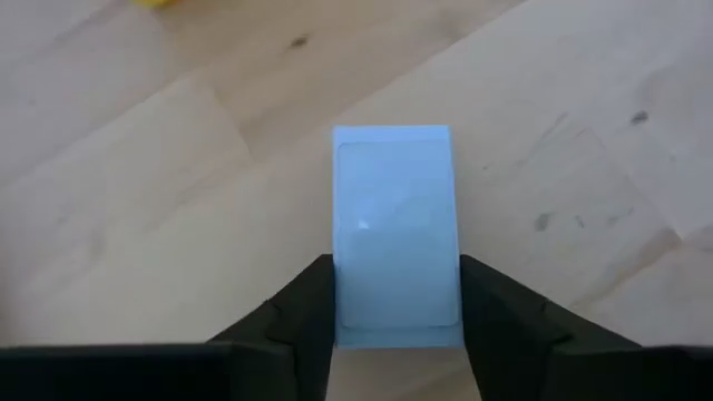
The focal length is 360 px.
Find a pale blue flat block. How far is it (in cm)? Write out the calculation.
Pixel: (397, 212)
Edge pixels: (392, 126), (400, 348)
Apparent span = sqrt((400 - 392)^2 + (348 - 126)^2) = 222 px
True span: about 5.8 cm
Distance from the camera = focal length * true span / apparent span = 360 * 5.8 / 222 = 9.4 cm
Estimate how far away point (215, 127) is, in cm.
11.5
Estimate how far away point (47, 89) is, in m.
0.12
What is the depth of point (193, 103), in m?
0.12
